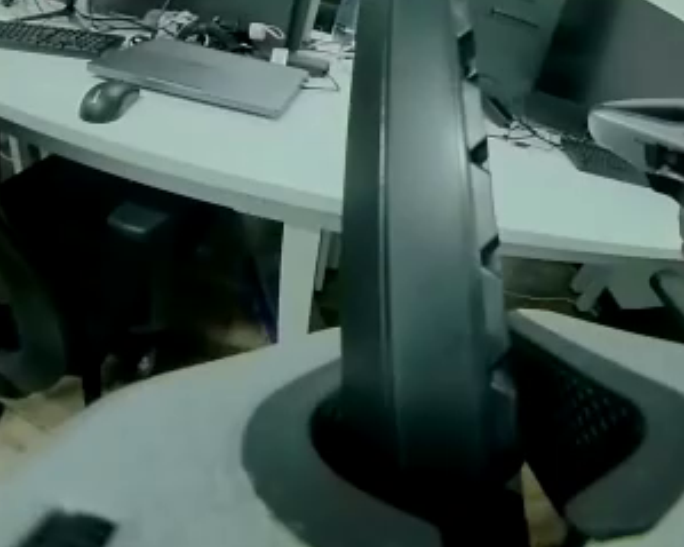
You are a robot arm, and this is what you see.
| the point at [525, 291] or the point at [671, 85] in front | the point at [671, 85] |
| foreground pick, the point at [643, 220] vs the point at [241, 60] | the point at [643, 220] |
| camera proximity the point at [316, 186] vs the point at [586, 131] | the point at [316, 186] |
| camera depth of the point at [300, 310] | 603 mm |
